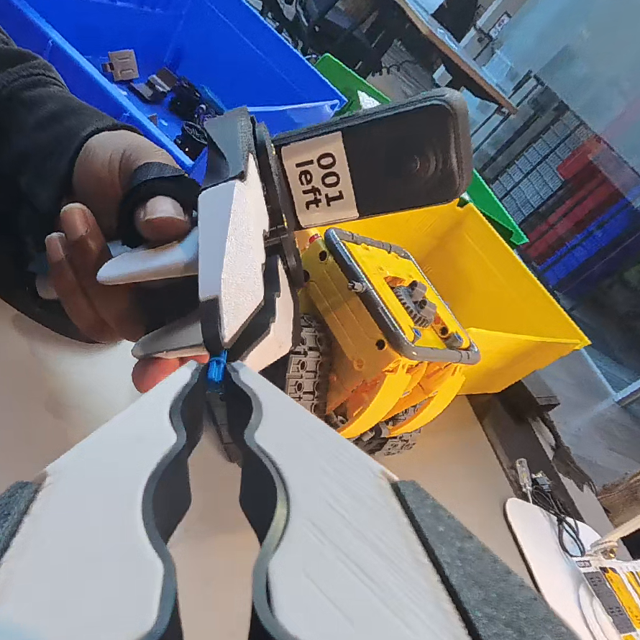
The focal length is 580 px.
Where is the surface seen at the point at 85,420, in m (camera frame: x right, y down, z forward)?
(-0.121, 0.052, 0.278)

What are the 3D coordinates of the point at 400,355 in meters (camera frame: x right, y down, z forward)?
(0.038, 0.022, 0.310)

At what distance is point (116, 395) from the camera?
30.4 cm

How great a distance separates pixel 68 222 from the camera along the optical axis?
23.4cm

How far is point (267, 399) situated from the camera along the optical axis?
0.116 m

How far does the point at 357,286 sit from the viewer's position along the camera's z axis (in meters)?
0.320

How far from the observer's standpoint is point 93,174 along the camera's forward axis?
26.2cm

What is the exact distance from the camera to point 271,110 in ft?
1.602

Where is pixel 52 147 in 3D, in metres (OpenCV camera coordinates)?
(-0.129, -0.079, 0.275)

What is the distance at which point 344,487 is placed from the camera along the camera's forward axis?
0.093 m

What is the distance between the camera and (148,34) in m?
0.649

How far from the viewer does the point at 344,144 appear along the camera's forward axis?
27.9 cm
